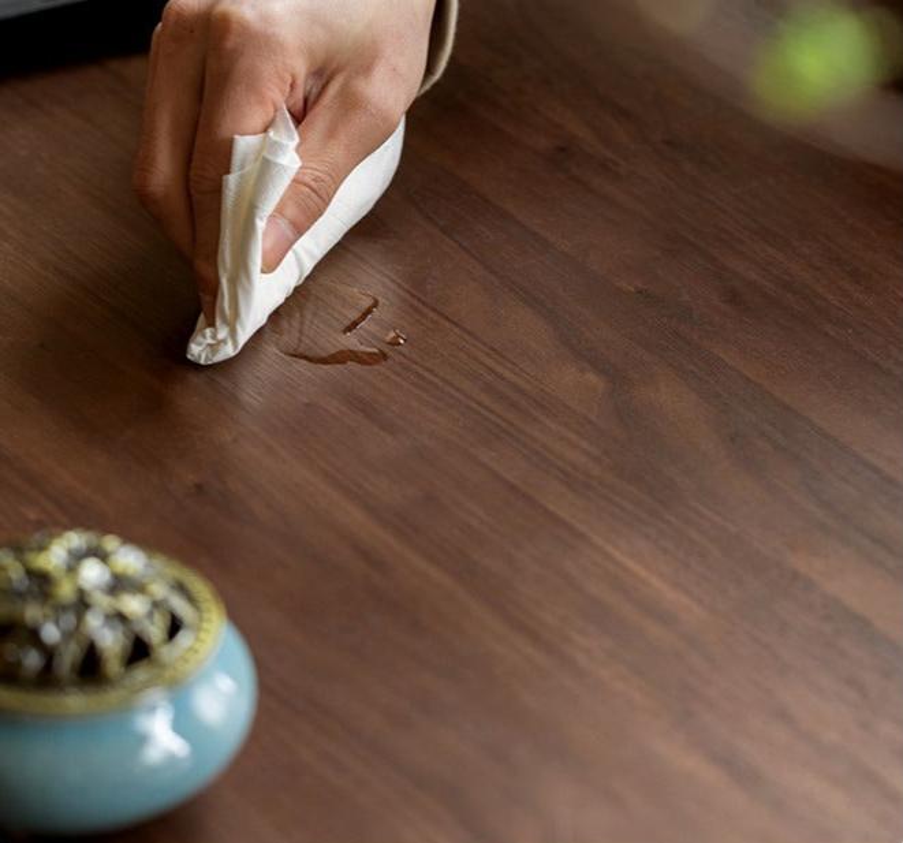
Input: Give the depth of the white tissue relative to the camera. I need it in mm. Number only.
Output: 764
